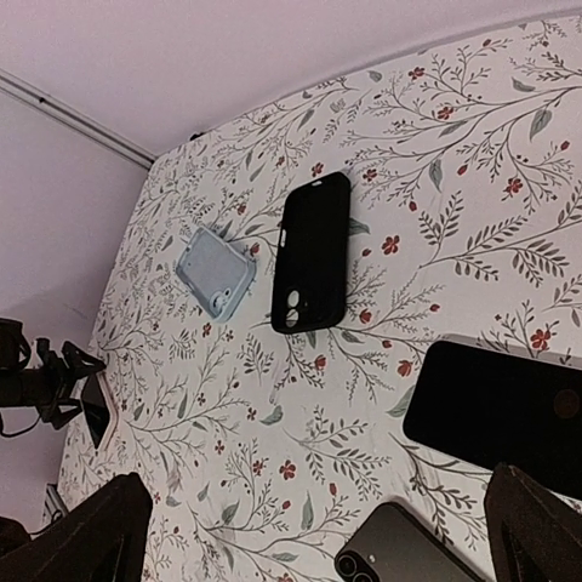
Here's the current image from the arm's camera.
Horizontal centring requires the black phone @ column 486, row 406 to move toward the left.
the black phone is the destination; in depth from the camera, the phone case @ column 309, row 279 goes closer
The answer for where the phone case @ column 309, row 279 is vertically in the image relative to the black phone is up.
Horizontally in the image, the black phone is, relative to the phone case @ column 309, row 279, to the right.
